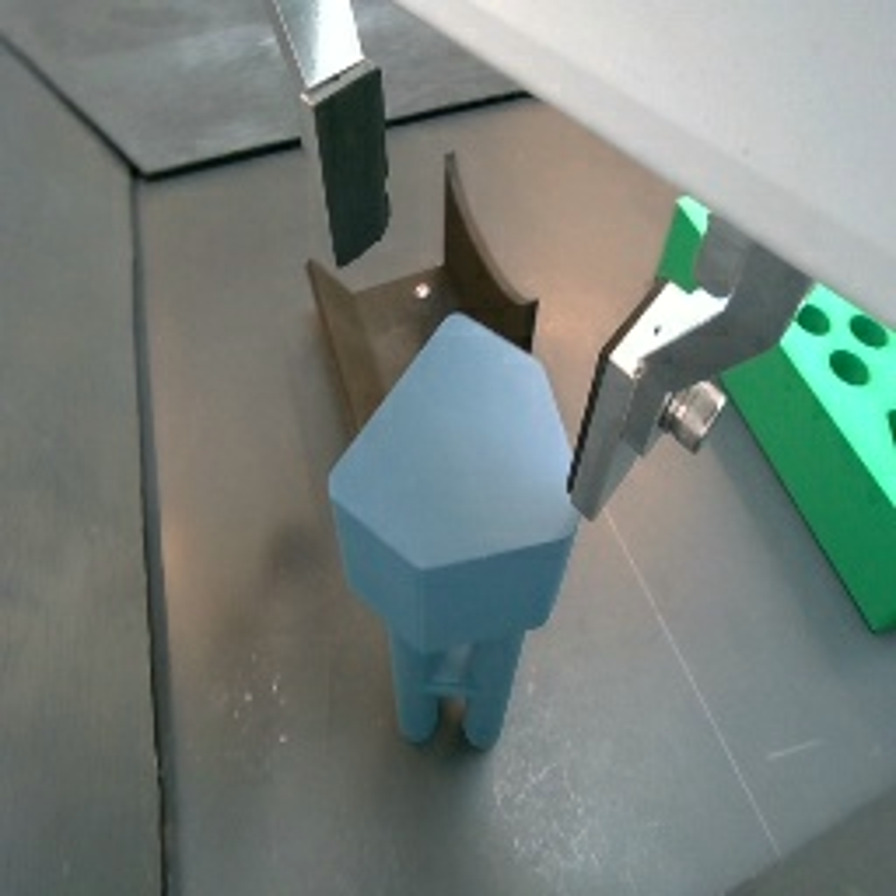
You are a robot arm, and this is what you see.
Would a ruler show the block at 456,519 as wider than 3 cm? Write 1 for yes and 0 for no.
1

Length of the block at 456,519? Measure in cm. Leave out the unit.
14.8

